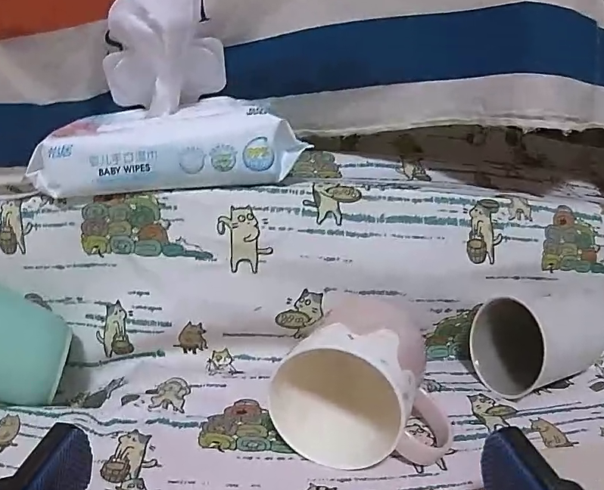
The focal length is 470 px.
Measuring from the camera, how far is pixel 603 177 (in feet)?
1.706

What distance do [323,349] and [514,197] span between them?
0.806ft

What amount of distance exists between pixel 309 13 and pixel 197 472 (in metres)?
0.375

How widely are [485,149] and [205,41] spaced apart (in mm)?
346

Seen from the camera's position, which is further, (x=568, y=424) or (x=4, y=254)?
(x=4, y=254)

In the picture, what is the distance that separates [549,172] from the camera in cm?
50.5

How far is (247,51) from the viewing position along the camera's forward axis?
40.4 cm

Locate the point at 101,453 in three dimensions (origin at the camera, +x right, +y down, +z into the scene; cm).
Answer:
(-12.6, 12.8, 25.0)

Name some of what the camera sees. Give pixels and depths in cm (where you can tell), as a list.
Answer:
- baby wipes pack [165, 152]: 32.7 cm
- white cup [536, 345]
- handle [438, 416]: 28.6 cm
- mint cup [6, 352]: 28.4 cm

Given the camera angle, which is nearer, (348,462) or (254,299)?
(348,462)

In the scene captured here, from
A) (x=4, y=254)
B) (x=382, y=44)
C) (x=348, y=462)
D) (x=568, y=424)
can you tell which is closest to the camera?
(x=348, y=462)

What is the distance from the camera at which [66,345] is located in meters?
0.320

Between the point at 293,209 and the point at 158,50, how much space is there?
165 mm

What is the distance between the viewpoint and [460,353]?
0.397 m

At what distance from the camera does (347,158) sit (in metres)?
0.459

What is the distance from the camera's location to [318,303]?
0.362 meters

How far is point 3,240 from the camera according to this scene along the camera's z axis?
33.3 cm

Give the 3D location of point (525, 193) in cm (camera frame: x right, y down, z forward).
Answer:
(21.3, -5.3, 40.7)
